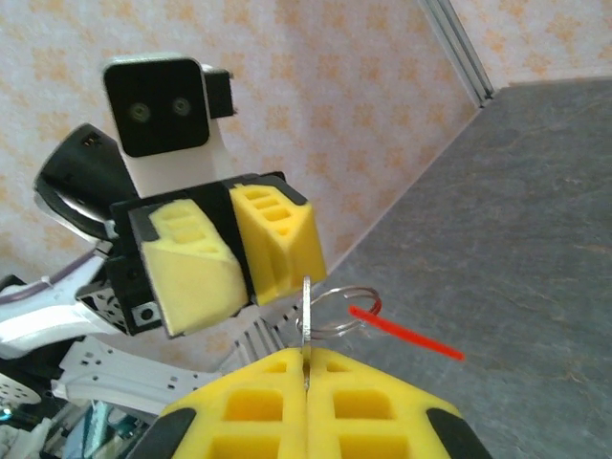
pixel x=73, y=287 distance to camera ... 32.9 centimetres.
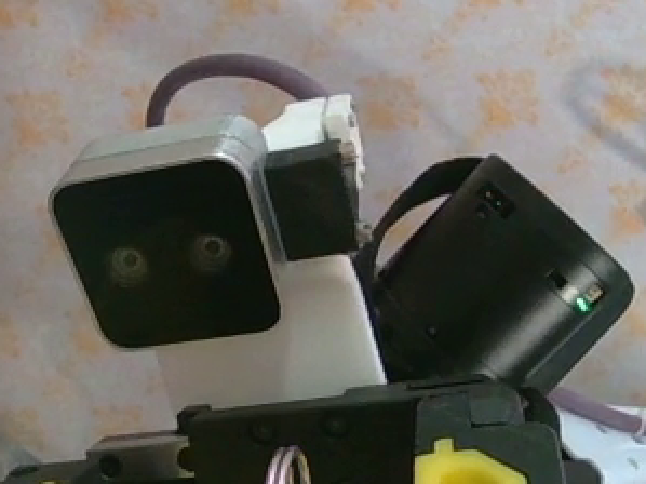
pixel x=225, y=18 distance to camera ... 65.4 centimetres.
